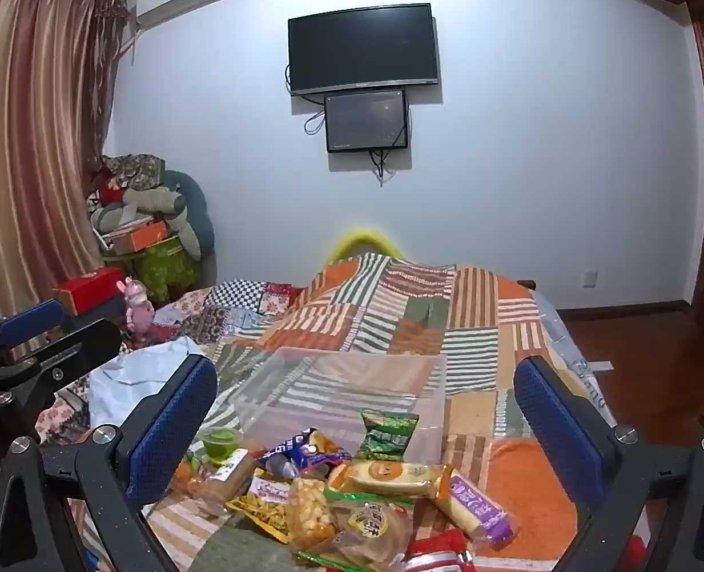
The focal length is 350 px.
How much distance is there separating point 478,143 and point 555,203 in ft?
1.682

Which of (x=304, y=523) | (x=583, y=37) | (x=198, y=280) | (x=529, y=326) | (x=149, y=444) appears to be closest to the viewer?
(x=149, y=444)

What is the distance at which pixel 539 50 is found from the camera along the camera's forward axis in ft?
4.216

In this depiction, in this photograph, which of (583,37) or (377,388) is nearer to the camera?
(377,388)

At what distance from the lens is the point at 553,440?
0.081m

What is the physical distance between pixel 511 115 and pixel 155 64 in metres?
2.116

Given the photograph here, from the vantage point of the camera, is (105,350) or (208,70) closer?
(105,350)

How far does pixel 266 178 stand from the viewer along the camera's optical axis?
178.9 cm

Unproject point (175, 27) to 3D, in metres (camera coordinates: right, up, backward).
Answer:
(-1.118, 1.560, -1.538)

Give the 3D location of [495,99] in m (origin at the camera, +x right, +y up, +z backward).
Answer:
(0.695, 0.898, -1.434)

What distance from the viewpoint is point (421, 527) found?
0.898 ft

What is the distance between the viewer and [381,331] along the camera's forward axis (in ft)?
2.587

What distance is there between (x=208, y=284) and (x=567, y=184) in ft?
6.971

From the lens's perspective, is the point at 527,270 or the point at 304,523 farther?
the point at 527,270

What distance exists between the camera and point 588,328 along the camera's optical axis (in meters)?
1.652

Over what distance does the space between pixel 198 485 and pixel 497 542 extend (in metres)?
0.304

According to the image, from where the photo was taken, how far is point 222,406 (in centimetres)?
50.7

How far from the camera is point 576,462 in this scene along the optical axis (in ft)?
0.219

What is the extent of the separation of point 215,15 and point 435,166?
1.563 m

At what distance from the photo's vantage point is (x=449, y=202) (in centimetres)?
167.0

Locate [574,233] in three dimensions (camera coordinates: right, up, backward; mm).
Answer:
(1178, 264, -1596)

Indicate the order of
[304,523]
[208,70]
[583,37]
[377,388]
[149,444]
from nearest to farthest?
[149,444] < [304,523] < [377,388] < [583,37] < [208,70]

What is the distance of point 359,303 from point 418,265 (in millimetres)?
290
